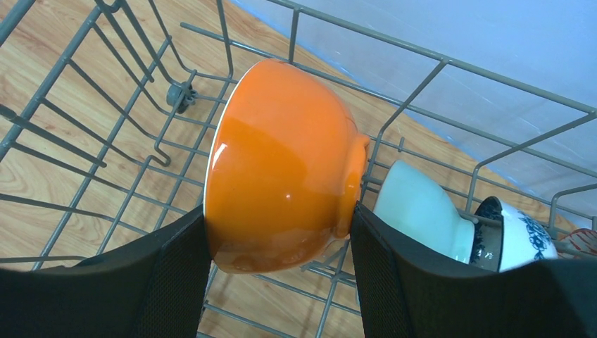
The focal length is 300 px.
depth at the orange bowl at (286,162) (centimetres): 11.5
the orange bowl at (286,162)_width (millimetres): 64
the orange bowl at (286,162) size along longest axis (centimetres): 9.2
